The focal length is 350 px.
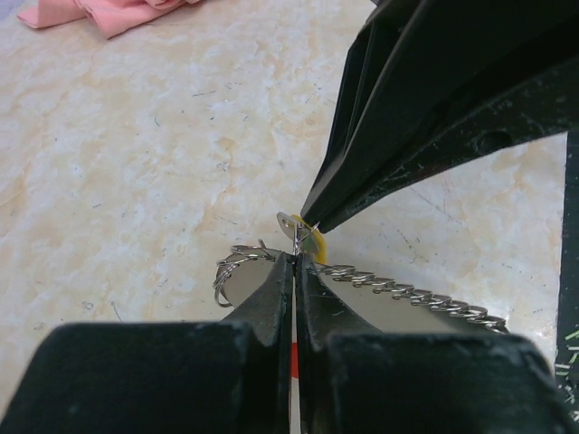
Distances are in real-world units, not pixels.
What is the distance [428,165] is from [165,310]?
0.216 m

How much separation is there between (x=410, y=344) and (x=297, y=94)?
0.340 metres

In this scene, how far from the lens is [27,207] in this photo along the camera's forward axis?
12.57 inches

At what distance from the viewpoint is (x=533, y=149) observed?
0.281 metres

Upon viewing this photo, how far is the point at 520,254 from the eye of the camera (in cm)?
24.2

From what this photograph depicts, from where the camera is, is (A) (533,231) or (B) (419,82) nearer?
(B) (419,82)

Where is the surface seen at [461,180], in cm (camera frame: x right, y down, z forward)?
(13.2, -2.9, 27.7)

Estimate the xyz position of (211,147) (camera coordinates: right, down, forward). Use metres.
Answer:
(-0.077, -0.064, 0.326)

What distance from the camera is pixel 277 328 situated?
2.90 inches

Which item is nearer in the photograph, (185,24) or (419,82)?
(419,82)

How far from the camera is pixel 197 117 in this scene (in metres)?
0.347

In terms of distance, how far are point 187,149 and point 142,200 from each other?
63 mm

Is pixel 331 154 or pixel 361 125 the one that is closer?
pixel 361 125

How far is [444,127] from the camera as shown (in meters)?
0.098

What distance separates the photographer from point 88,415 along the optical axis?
0.029m

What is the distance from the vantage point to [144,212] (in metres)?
0.300

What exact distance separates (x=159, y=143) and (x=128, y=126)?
0.047 meters
